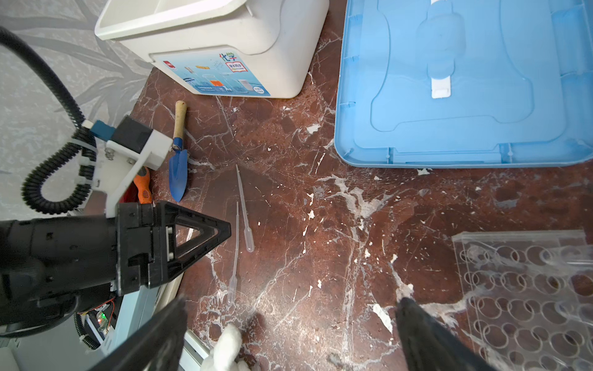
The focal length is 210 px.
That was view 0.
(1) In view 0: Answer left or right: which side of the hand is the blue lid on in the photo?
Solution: right
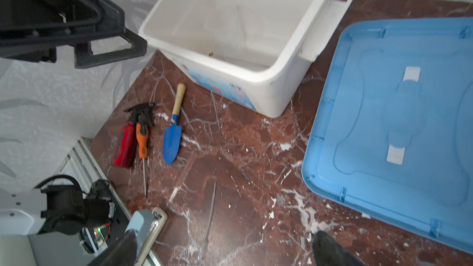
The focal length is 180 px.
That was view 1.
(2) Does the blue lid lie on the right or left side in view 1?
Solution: right
